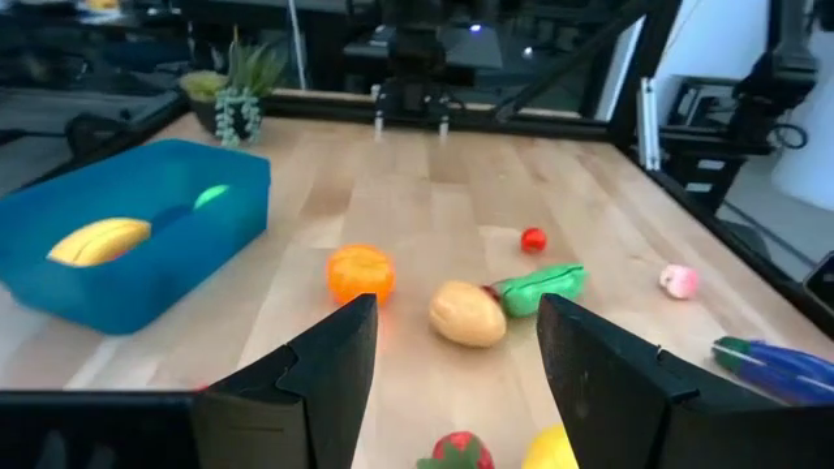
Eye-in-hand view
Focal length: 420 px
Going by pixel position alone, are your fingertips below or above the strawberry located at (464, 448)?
above
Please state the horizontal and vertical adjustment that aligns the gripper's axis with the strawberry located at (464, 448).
right by 0.011 meters, down by 0.114 meters
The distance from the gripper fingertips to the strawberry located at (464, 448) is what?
about 0.132 meters
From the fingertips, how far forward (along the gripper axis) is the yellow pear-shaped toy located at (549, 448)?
about 0.064 meters
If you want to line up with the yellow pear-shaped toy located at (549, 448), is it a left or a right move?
right
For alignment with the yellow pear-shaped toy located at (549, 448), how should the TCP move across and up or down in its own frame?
right by 0.053 meters, down by 0.114 meters
